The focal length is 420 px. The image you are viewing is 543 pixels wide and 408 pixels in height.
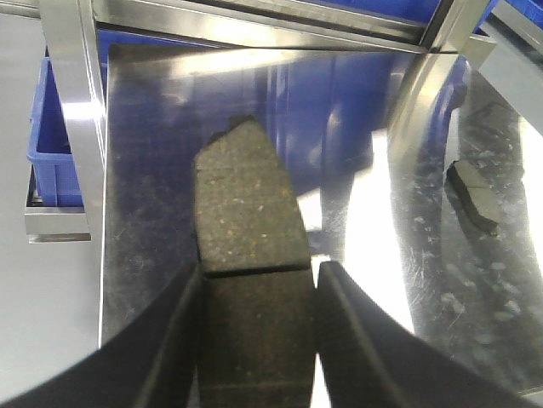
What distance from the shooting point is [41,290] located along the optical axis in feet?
4.01

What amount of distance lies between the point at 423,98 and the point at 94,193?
0.60 meters

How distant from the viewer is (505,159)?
57.0 centimetres

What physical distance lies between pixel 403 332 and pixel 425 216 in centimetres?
41.1

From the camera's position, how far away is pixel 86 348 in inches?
43.07

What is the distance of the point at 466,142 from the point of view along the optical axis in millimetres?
580

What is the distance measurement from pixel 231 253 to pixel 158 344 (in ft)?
0.13

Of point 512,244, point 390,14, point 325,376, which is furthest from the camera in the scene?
point 390,14

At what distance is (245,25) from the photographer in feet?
2.03

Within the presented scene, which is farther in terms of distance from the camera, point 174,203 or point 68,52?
point 68,52

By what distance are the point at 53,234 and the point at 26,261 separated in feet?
1.20

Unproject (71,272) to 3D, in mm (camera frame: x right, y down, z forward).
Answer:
(-585, 202, 1231)

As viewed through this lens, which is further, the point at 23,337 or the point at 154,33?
the point at 23,337

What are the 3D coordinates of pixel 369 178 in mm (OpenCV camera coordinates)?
(115, -30, 496)

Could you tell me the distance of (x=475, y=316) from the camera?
398 millimetres

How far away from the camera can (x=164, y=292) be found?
101mm

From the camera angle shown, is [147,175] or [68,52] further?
[68,52]

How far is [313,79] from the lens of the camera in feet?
2.02

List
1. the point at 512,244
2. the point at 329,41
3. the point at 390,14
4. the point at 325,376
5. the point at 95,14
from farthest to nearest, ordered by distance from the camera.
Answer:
the point at 390,14
the point at 329,41
the point at 95,14
the point at 512,244
the point at 325,376

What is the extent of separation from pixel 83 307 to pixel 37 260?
0.697 ft

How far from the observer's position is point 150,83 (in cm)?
53.7

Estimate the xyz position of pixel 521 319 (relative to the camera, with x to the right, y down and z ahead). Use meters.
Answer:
(0.233, 0.108, 0.405)

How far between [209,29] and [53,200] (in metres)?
0.55
